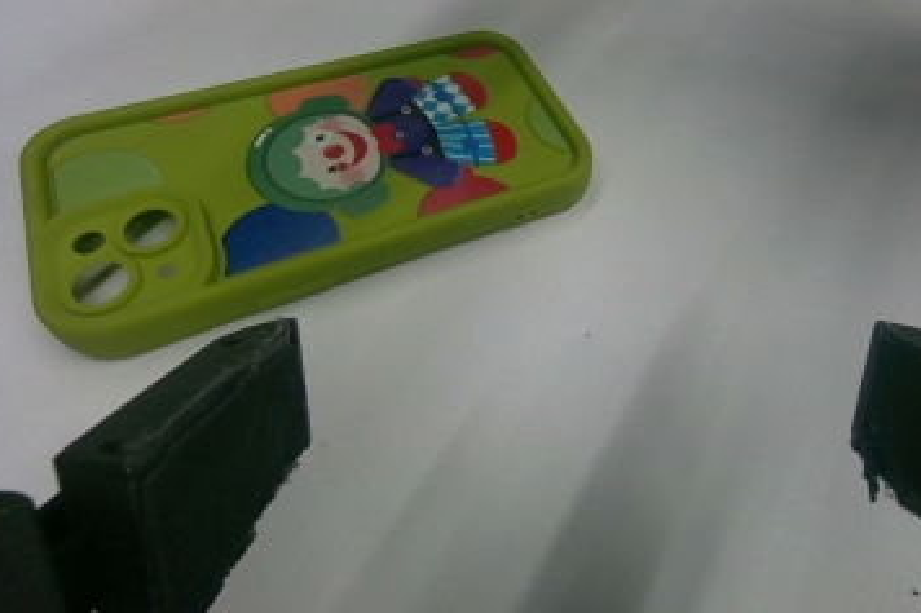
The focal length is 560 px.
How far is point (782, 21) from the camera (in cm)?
23.9
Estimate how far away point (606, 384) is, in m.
0.149
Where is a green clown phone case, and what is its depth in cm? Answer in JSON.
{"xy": [223, 197], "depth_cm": 15.3}
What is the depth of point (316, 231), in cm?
15.0
